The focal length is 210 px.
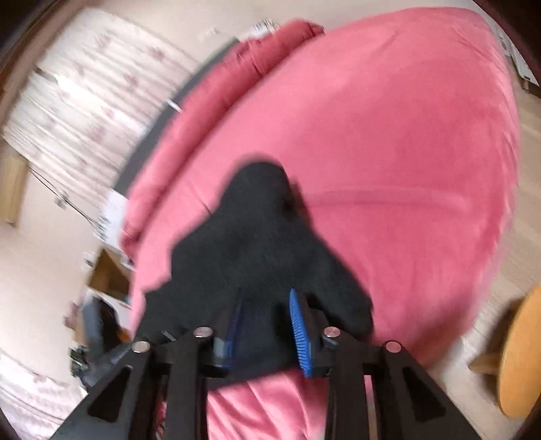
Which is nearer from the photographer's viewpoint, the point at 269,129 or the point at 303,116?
the point at 303,116

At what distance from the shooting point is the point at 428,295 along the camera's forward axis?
9.6cm

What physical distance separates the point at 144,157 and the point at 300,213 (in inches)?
71.63

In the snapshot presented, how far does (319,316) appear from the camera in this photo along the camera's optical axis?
95mm

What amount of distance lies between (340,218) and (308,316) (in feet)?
0.339

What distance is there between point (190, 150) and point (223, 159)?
0.455m

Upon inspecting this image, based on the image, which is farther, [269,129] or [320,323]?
[269,129]

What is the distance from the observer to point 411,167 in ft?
0.448

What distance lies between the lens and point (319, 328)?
0.278ft

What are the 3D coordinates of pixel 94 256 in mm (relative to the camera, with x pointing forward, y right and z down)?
(1675, -1865, 218)

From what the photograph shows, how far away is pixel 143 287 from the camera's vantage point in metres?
0.496

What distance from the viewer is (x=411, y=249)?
11.6 cm

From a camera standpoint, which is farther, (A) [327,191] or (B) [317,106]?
(B) [317,106]

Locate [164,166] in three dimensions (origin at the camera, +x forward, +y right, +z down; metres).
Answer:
(0.807, -0.455, -0.308)

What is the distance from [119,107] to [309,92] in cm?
184.0

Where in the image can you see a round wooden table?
(521, 352)

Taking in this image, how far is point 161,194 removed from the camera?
85.1cm

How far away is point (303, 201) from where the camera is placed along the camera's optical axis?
0.211 meters
